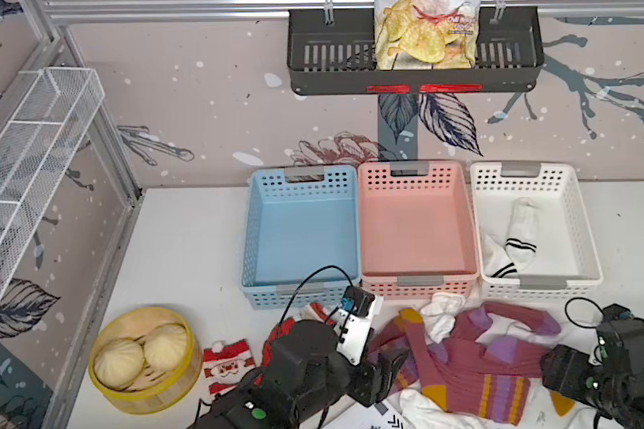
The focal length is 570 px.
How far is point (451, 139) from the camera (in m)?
1.212
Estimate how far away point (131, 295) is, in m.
1.075
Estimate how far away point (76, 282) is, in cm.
113.3
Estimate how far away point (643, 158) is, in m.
1.229
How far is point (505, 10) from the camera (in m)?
0.928
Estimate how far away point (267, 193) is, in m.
1.181
